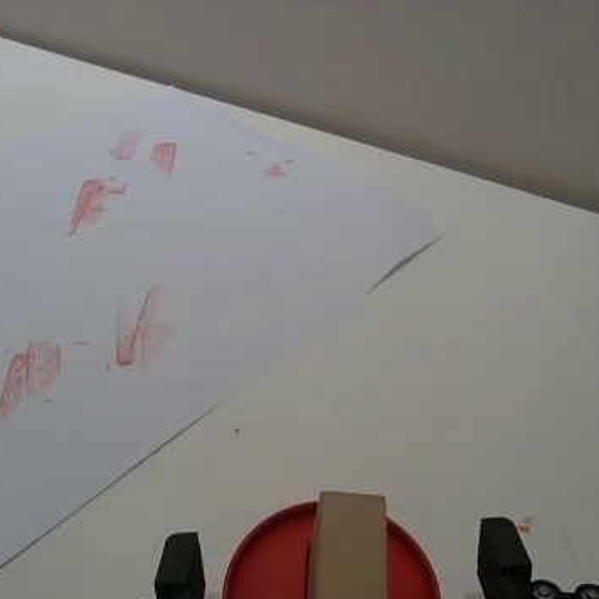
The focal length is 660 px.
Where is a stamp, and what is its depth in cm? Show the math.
Pixel: (350, 583)
Opposite edges: (310, 587), (386, 587)
Size in the image = 386 - 310 = 76 px
Actual size: about 1.9 cm
Depth = focal length * actual size / size in the image = 660 * 1.9 / 76 = 16.5 cm
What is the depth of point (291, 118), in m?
0.419
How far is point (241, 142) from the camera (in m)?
0.384
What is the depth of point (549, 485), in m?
0.245
